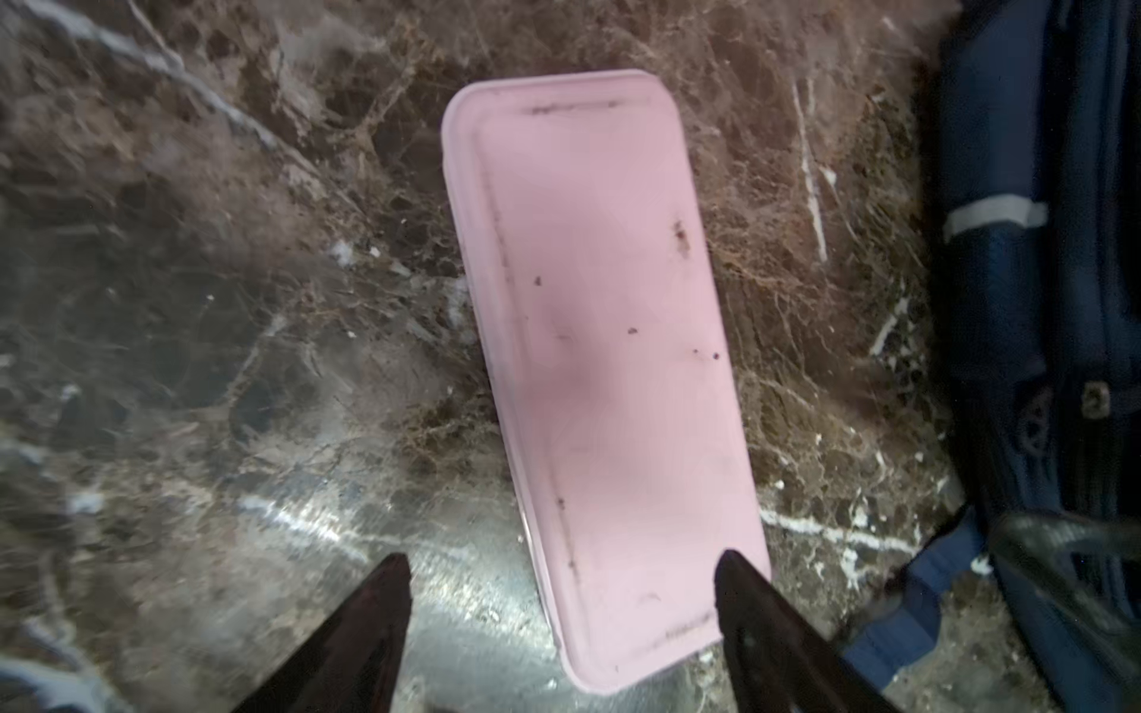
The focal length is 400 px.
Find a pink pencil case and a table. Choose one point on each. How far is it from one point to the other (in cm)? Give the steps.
Pink pencil case: pixel (604, 371), depth ≈ 13.9 cm
Table: pixel (185, 309), depth ≈ 13.1 cm
Offset across the image ≈ 14.0 cm
Depth offset = 13.9 - 13.1 = 0.8 cm
Straight-line distance = sqrt(offset across the image^2 + depth offset^2) = sqrt(14.0^2 + 0.8^2) = 14.0 cm
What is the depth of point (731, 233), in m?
0.189
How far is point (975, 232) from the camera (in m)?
0.190
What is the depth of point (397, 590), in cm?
9.6
